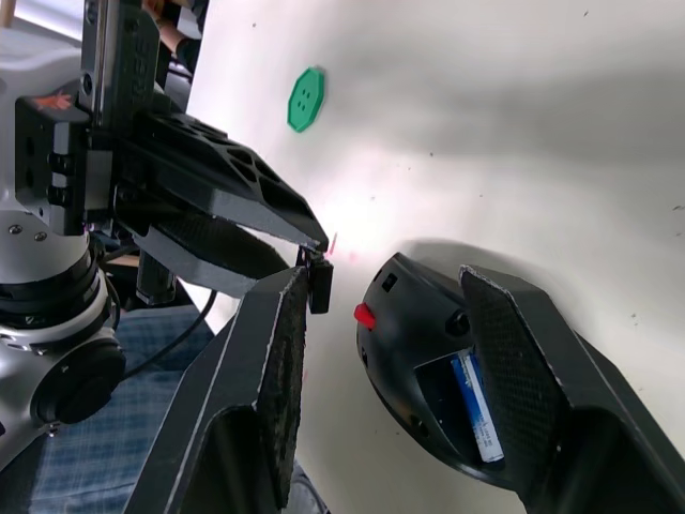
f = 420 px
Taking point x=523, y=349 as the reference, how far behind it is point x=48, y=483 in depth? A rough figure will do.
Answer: Approximately 567 mm.
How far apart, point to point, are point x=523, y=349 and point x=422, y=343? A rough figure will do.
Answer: Close to 91 mm.
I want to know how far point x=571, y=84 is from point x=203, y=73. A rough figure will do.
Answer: roughly 554 mm
